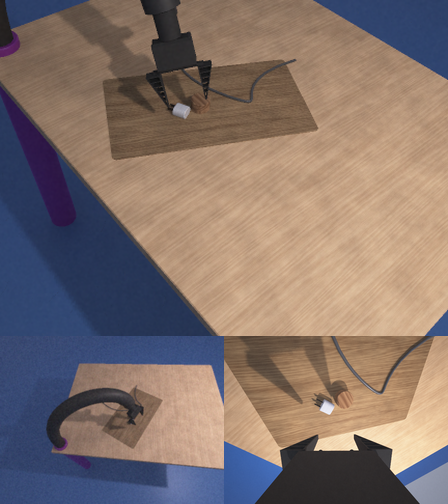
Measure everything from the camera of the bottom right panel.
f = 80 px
How much extra depth does the point at <404, 452> have over the plug seen at <325, 406>, in cm? Reply in plain English.

The extra depth of the point at <404, 452> over the plug seen at <325, 406> is 21.7 cm.

I'm wondering how far the point at <364, 360> is from the plug seen at <325, 406>. [cm] Reply in plain English.

The distance of the plug seen at <325, 406> from the point at <364, 360> is about 14.1 cm.

Say the depth of the cylinder seen at <343, 399>. [cm] Reply in plain English.

The camera's distance to the cylinder seen at <343, 399> comes out to 18.5 cm.

Could you estimate how far the point at <326, 378> is from the camera, in cm? Reply in plain English.

From the viewpoint of this photo, the point at <326, 378> is 18.1 cm away.

Estimate the camera's range to the point at <364, 360>. [cm] Reply in plain English.

The range from the camera to the point at <364, 360> is 18.2 cm.

Depth estimate for the point at <261, 383>, please. [cm] Reply in plain English.

Looking through the camera, the point at <261, 383> is about 16.1 cm away.

Between the point at <425, 341> and the point at <292, 342>, which is nearer the lens? Reply in plain English.

Of the point at <425, 341> and the point at <292, 342>, the one nearer the lens is the point at <292, 342>.

